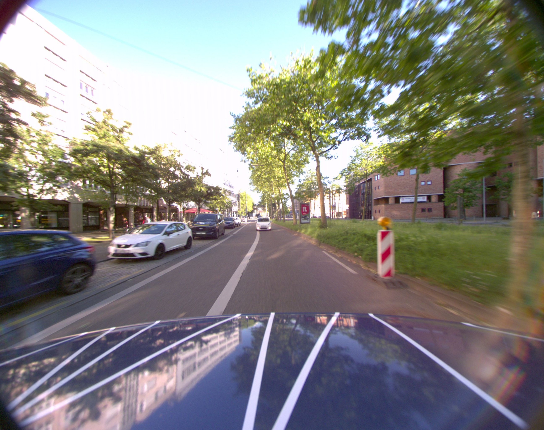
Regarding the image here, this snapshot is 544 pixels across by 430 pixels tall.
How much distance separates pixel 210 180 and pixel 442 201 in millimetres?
57765

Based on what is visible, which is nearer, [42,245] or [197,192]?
[42,245]

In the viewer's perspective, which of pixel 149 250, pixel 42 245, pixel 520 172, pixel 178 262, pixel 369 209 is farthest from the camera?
pixel 369 209

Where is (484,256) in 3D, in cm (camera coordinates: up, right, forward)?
(-99, 540, 488)

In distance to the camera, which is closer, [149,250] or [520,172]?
[520,172]

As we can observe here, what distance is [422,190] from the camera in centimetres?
4647

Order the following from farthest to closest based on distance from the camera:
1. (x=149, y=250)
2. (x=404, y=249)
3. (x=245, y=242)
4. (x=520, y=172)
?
(x=245, y=242) > (x=149, y=250) > (x=404, y=249) > (x=520, y=172)

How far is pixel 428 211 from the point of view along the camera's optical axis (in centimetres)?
4609

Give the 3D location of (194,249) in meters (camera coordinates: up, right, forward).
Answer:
(-1.75, -4.30, 10.37)

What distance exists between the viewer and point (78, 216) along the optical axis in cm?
2086

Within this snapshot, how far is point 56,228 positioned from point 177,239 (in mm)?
23349

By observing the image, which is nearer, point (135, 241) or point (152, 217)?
point (135, 241)

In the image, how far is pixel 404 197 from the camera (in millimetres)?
48159

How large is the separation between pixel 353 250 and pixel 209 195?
74.8 feet

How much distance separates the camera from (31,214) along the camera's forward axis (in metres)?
17.2

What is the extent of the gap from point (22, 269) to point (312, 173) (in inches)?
2193

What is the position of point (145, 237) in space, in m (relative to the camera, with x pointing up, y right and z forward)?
(-0.82, -4.99, 7.50)

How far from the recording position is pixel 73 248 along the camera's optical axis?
14.0 feet

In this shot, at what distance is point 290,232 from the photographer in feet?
58.4

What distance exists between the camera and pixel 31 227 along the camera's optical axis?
17196 millimetres

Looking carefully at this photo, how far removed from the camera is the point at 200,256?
28.2ft

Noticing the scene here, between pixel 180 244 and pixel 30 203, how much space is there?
14.5 metres

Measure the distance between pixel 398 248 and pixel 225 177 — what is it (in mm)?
61532
